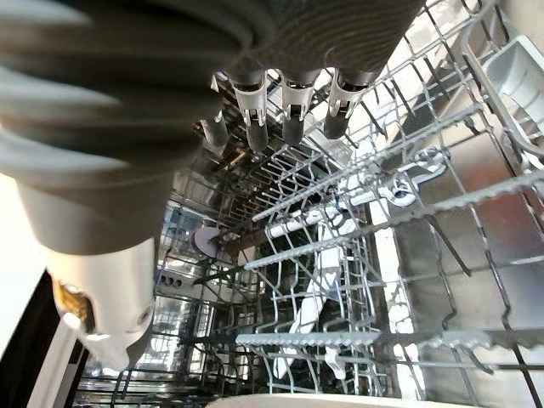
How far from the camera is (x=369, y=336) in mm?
190

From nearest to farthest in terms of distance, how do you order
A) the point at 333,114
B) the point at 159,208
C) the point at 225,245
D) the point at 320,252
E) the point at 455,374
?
the point at 159,208 < the point at 333,114 < the point at 455,374 < the point at 320,252 < the point at 225,245

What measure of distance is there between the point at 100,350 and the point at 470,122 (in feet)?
1.003

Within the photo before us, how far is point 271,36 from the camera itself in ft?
0.215

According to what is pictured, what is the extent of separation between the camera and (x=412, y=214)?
0.207 meters

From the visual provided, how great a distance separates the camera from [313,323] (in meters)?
0.316

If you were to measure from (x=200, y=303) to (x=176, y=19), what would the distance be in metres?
0.424

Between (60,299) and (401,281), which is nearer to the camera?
(60,299)

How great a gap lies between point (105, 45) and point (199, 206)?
1.547 ft

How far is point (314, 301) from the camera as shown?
321 mm

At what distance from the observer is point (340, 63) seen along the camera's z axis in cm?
8.4

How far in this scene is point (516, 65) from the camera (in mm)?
228

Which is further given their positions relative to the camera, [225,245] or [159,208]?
[225,245]

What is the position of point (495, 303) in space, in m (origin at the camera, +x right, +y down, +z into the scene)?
(0.176, 0.065, 0.200)

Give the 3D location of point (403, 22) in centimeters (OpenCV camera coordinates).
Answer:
(3.7, -5.1, 7.0)

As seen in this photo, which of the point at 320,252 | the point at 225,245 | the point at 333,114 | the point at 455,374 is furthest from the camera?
the point at 225,245

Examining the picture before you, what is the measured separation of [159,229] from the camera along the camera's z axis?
6.5 cm

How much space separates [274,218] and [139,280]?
14.26 inches

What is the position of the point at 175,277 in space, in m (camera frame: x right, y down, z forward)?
(-0.134, 0.097, 0.429)

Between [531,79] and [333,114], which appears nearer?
[333,114]

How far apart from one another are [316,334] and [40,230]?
0.225 metres

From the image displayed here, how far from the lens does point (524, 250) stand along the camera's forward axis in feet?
0.636

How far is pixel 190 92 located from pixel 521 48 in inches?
12.08
